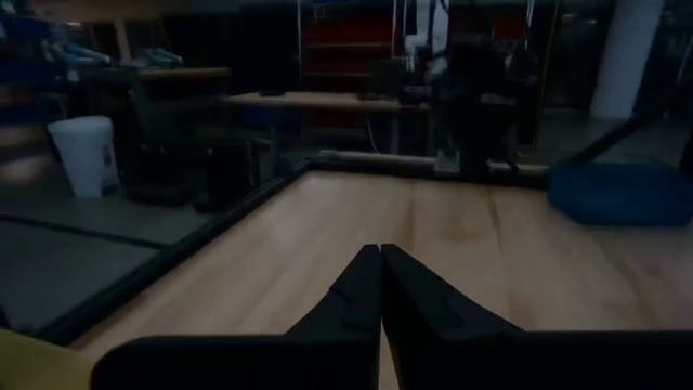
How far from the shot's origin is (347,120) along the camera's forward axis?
374.3 centimetres

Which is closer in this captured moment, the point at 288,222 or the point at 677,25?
the point at 288,222

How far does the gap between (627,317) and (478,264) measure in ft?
0.50

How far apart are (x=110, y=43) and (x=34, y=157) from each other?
1460 millimetres

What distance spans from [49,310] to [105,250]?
54.4cm

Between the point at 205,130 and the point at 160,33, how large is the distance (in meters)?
1.43

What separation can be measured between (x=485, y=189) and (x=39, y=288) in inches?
85.42

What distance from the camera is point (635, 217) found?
0.51 m

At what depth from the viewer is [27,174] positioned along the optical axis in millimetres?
3473

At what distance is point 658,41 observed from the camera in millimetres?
4321

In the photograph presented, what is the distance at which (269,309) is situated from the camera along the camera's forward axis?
36.0cm

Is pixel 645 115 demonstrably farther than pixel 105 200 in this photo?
No

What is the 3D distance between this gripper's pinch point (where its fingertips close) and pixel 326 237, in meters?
0.40

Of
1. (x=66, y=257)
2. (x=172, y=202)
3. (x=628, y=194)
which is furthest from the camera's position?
(x=172, y=202)

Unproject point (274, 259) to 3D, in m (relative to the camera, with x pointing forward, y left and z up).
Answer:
(0.452, 0.096, -0.079)

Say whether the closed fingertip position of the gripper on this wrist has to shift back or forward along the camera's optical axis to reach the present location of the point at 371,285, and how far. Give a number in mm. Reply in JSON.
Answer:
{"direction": "back", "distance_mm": 34}

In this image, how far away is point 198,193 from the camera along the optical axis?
2682mm

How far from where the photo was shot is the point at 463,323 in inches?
2.37

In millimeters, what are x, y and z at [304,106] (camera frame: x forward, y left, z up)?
(2981, 375, 778)

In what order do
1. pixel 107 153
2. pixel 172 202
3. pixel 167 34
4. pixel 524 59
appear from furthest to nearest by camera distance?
pixel 167 34 → pixel 107 153 → pixel 172 202 → pixel 524 59

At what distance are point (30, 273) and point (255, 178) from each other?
4.498 feet

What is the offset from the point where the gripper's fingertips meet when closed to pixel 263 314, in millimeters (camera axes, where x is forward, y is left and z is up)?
(243, 96, -98)

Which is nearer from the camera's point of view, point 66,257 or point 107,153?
point 66,257

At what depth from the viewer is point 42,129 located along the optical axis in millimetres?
3349

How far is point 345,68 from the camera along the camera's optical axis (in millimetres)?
3818

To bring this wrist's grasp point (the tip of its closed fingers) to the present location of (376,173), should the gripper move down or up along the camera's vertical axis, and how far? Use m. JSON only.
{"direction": "up", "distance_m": 0.074}

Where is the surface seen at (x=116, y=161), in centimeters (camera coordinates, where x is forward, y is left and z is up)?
(303.8, 203.1, 31.8)
